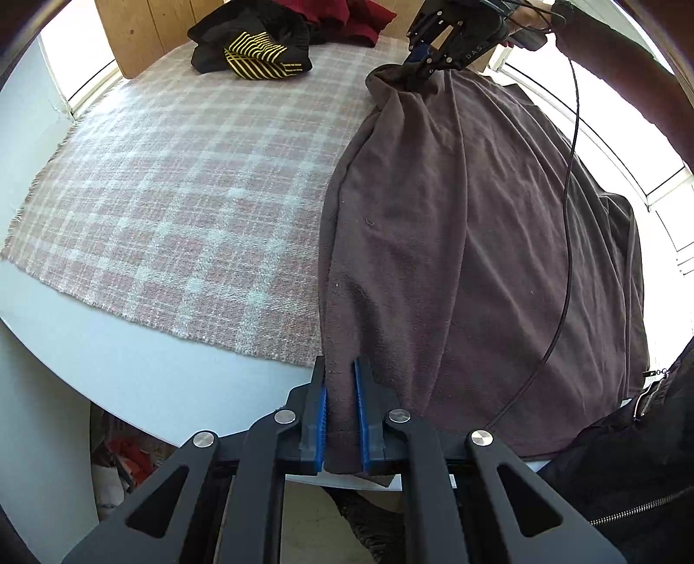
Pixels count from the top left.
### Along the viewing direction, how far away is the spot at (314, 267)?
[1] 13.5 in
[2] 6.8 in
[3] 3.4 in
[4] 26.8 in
2

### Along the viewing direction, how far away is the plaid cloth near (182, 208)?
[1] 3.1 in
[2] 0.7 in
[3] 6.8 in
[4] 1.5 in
3

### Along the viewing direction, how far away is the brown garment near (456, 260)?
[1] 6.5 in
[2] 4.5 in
1

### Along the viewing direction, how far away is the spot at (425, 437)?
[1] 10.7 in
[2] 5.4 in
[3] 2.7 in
3

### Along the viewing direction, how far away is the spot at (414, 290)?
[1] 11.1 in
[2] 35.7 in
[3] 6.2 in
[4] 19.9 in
3

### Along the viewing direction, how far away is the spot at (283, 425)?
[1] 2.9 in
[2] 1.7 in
1

